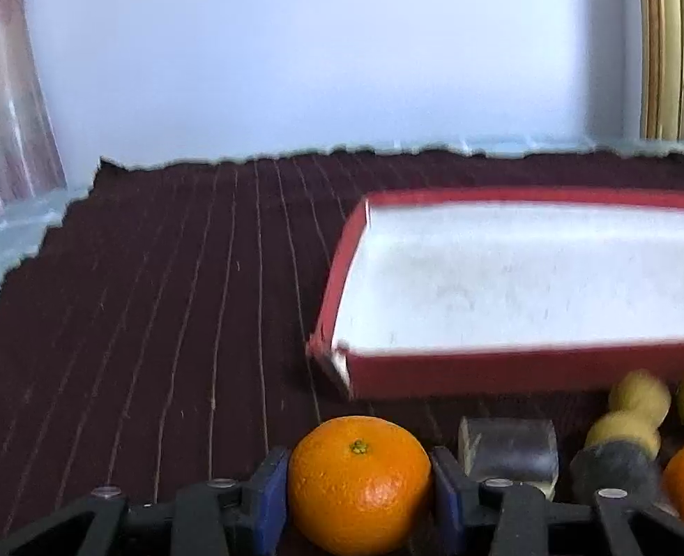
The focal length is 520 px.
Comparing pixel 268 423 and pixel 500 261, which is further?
pixel 500 261

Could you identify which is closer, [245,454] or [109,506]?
[109,506]

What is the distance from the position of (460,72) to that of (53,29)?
33.36 inches

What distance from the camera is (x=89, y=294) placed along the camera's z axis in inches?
14.67

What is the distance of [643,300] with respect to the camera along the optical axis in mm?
282

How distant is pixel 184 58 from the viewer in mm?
916

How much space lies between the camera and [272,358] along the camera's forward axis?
0.274 m

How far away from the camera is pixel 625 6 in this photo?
71.7 cm

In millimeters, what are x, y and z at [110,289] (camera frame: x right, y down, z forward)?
(-178, 5, 375)

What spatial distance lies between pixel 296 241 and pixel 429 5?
619mm

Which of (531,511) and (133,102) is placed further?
(133,102)

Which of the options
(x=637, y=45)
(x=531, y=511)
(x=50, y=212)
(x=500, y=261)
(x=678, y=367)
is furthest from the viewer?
(x=637, y=45)

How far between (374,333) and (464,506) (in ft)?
0.615

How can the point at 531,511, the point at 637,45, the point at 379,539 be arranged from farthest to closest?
1. the point at 637,45
2. the point at 379,539
3. the point at 531,511

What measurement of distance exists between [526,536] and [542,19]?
0.910 meters

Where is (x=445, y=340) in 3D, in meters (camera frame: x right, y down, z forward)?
(0.055, 0.032, 0.272)

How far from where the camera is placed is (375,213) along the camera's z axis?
0.376 metres

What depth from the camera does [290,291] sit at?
338 millimetres

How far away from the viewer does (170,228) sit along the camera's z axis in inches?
18.76

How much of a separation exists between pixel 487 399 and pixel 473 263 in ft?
0.450

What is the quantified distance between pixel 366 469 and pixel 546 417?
0.128 meters

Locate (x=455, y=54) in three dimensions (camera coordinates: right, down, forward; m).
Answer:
(0.193, -0.393, 0.838)

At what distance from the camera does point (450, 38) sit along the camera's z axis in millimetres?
825
